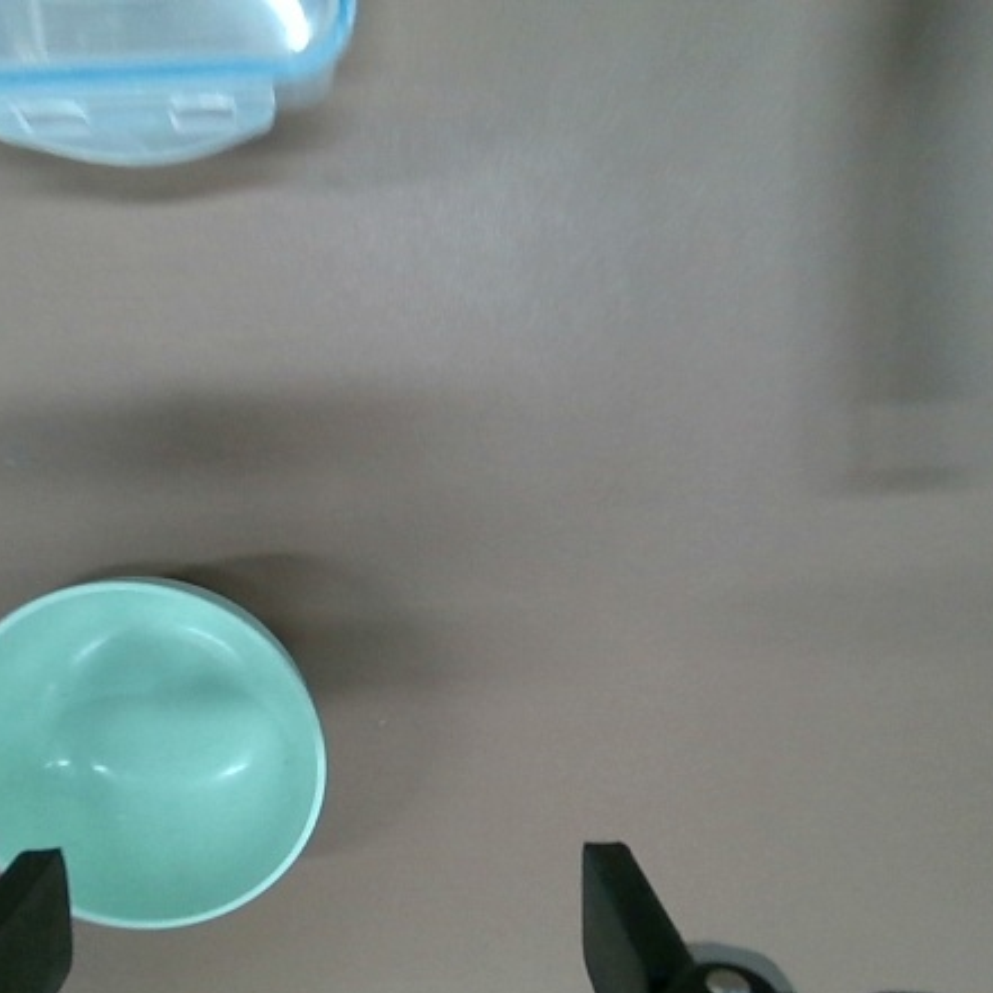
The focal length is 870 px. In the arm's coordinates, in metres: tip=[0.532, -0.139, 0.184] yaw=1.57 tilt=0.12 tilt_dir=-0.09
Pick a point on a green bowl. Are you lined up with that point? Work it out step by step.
Green bowl: at (131, 726)
Going straight down, the gripper lands at: (355, 589)
Error right in the picture ≈ -0.090 m
Error up in the picture ≈ -0.053 m
Picture right, in the arm's axes = (cos(yaw), sin(yaw)) = (cos(1.57), sin(1.57)) = (0.001, 1.000)
Picture up, in the arm's axes = (-sin(yaw), cos(yaw)) = (-1.000, 0.001)
Move = error right × picture right + error up × picture up = -0.090 × (0.001, 1.000) + (-0.053) × (-1.000, 0.001) = (0.053, -0.090) m
Target = tip + move = (0.532, -0.139) + (0.053, -0.090) = (0.585, -0.229) m
Length of the move = √(0.053² + (-0.090)²) = 0.104 m
Lined up (within 0.02 m)? 0.104 ≥ 0.02, so no
